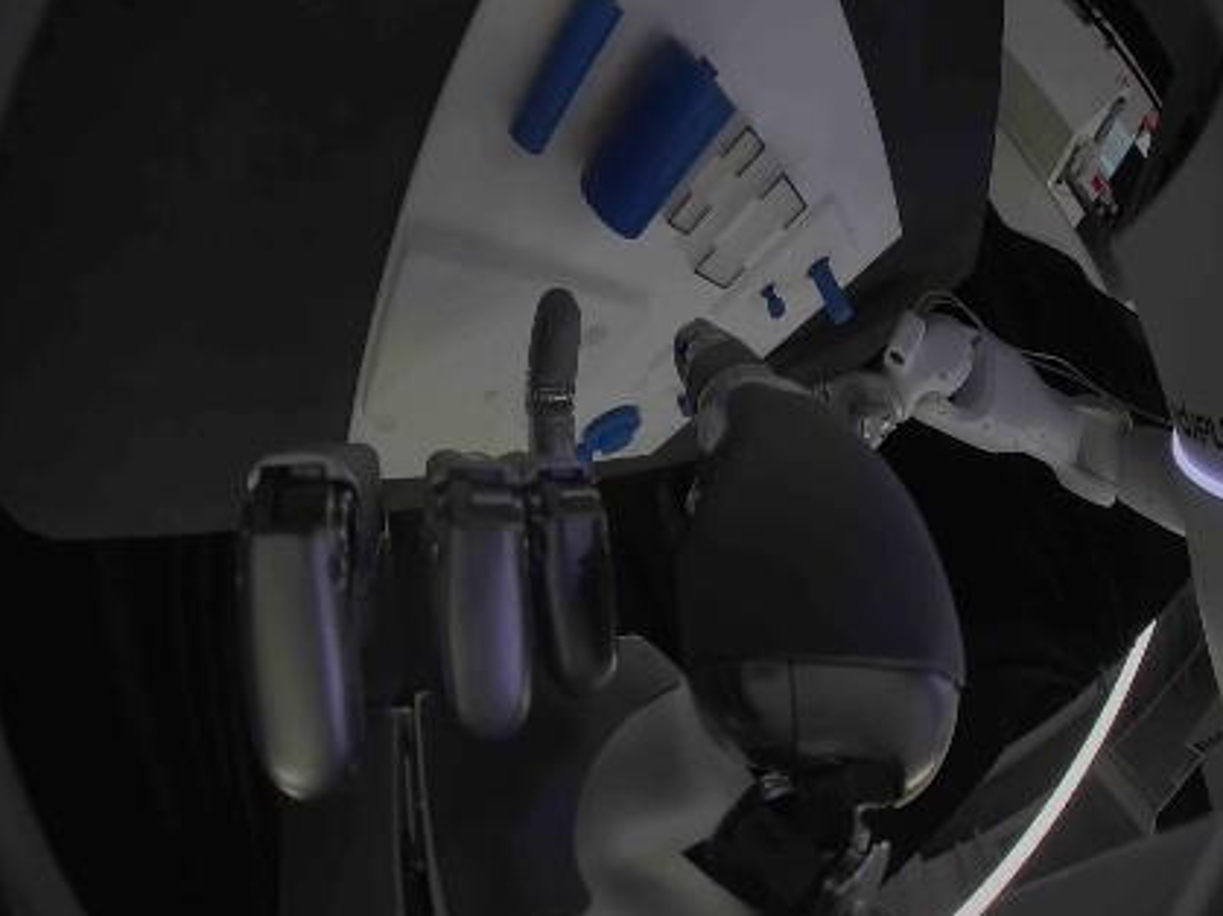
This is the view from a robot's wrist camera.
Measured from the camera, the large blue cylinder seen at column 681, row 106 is 120 millimeters away.
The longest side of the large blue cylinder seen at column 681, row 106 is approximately 62 millimeters.
